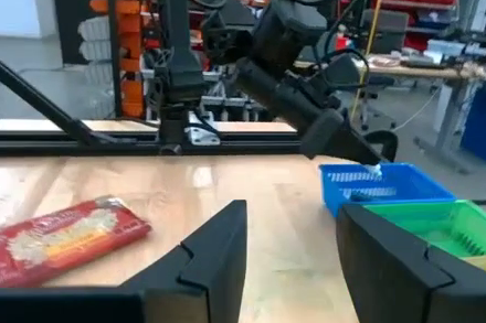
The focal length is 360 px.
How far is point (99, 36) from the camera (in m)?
2.581
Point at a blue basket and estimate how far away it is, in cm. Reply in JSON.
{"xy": [404, 185], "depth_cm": 54.2}
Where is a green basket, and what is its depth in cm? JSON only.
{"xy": [454, 224], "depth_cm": 45.5}
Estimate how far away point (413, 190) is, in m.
0.523
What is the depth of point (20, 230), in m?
0.385
